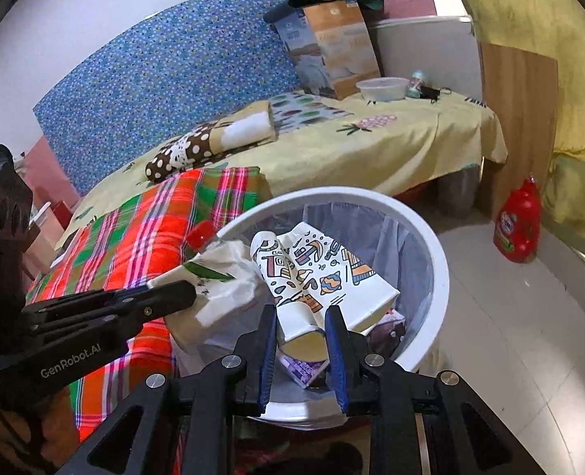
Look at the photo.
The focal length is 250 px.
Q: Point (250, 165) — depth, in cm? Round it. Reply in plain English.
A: The camera sees point (250, 165) at a depth of 62 centimeters.
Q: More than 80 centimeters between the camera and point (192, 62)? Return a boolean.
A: True
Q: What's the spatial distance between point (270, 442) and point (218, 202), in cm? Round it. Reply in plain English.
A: The straight-line distance between point (270, 442) and point (218, 202) is 45 centimeters.
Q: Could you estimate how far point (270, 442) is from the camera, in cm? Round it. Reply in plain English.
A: The distance from the camera to point (270, 442) is 18 centimeters.
